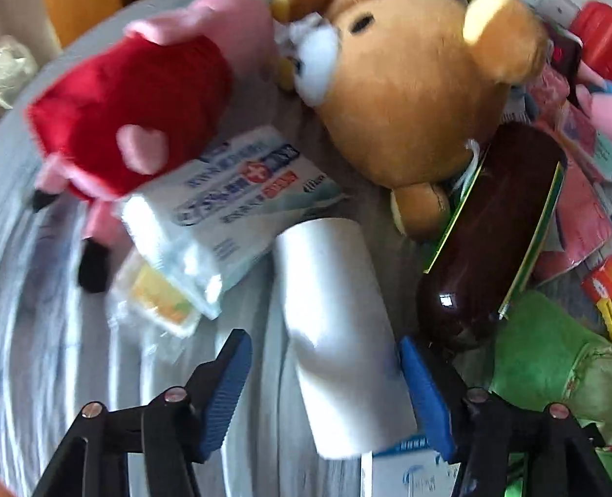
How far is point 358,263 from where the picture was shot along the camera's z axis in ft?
0.422

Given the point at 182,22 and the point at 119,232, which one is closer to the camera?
the point at 182,22

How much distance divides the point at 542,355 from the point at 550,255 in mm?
65

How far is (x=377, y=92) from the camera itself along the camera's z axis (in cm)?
11.7

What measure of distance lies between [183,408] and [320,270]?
0.244 ft

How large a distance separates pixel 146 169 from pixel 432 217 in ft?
0.458

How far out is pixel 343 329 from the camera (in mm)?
112

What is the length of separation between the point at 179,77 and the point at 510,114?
0.652 ft

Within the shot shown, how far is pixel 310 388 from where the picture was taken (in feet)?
0.351

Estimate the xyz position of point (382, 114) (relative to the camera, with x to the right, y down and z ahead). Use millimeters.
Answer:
(33, -59, 120)

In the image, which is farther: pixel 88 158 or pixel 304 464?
pixel 304 464

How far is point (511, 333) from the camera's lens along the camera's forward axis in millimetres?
137

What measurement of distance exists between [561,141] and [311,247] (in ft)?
0.776

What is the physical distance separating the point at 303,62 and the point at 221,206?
8.5 centimetres

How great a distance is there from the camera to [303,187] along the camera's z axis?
0.157m

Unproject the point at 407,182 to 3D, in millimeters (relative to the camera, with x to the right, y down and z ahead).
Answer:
(53, -35, 151)

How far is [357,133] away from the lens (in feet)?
0.443

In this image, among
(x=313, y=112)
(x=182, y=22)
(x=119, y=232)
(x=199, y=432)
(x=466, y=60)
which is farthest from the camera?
(x=313, y=112)

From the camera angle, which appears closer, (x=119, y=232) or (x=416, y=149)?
(x=416, y=149)

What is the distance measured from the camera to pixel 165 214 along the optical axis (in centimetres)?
12.1

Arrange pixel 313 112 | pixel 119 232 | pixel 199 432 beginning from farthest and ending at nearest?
pixel 313 112, pixel 119 232, pixel 199 432

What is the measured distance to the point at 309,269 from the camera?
0.121 meters

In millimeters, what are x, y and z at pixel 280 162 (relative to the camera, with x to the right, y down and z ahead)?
(-14, -47, 158)
